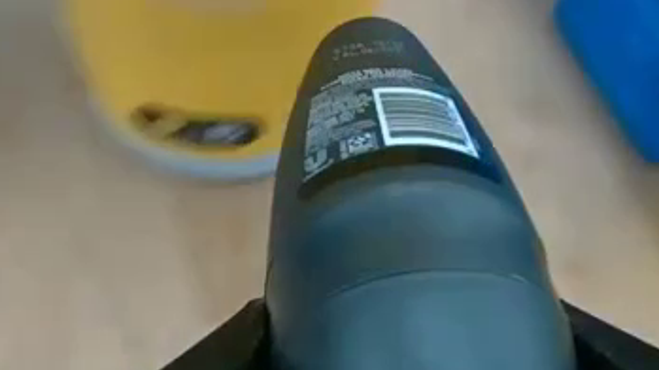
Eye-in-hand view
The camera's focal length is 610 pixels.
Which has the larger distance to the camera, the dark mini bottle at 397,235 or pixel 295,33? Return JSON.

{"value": "pixel 295,33"}

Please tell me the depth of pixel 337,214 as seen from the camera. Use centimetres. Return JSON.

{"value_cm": 8.6}

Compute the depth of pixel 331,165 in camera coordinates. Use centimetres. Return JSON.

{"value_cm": 9.4}

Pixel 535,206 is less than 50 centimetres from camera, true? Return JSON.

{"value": true}

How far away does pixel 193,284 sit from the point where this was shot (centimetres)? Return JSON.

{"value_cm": 21.8}

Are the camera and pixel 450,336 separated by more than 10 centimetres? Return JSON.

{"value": false}

